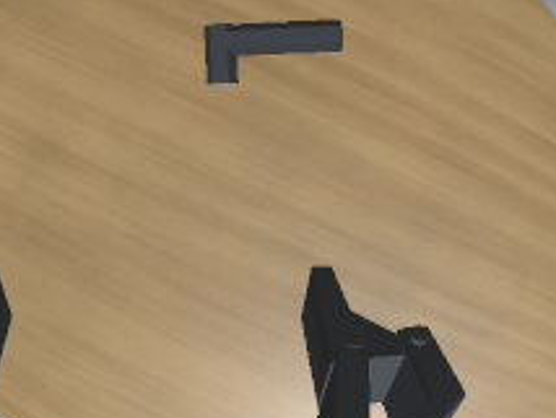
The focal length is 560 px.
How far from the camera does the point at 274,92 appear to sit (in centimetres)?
14.2

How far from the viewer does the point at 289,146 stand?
0.474 feet

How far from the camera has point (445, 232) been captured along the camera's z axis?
0.483ft

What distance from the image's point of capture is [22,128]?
0.147 meters

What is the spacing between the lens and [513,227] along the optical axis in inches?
5.75

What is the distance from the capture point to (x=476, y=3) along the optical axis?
0.134 m
